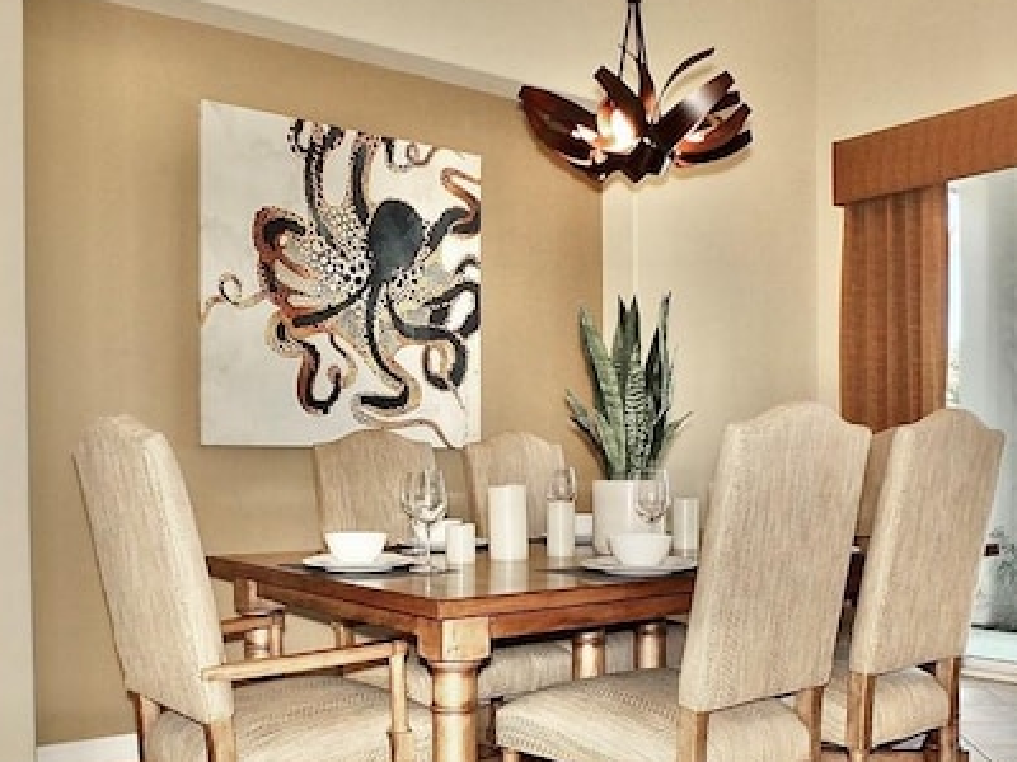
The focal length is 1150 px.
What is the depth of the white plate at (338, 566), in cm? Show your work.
Edges: (302, 563), (415, 562)
Physical size: about 26.2 cm
Size in the image = sqrt((415 - 302)^2 + (563 - 562)^2) = 113 px
Distance = focal length * physical size / size in the image = 1150 * 26.2 / 113 = 266.6 cm
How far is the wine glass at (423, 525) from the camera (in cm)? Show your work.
Edges: (417, 469), (431, 570)
Physical size: about 24.6 cm
Size in the image = sqrt((431 - 417)^2 + (570 - 469)^2) = 102 px
Distance = focal length * physical size / size in the image = 1150 * 24.6 / 102 = 277.4 cm
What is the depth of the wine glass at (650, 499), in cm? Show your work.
Edges: (656, 469), (656, 530)
Physical size: about 14.1 cm
Size in the image = 530 - 469 = 61 px
Distance = focal length * physical size / size in the image = 1150 * 14.1 / 61 = 265.8 cm
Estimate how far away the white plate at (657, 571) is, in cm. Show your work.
Edges: (579, 567), (696, 566)
Physical size: about 26.2 cm
Size in the image = sqrt((696 - 579)^2 + (567 - 566)^2) = 117 px
Distance = focal length * physical size / size in the image = 1150 * 26.2 / 117 = 257.5 cm
